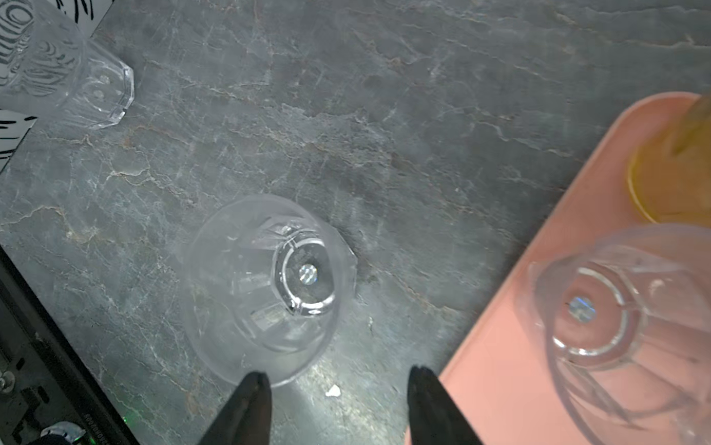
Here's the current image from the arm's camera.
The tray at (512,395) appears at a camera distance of 22 cm.
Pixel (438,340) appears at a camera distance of 23 cm.
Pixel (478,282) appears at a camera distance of 23 cm.
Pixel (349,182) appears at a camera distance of 25 cm.
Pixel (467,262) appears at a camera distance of 23 cm.
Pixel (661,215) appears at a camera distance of 19 cm.
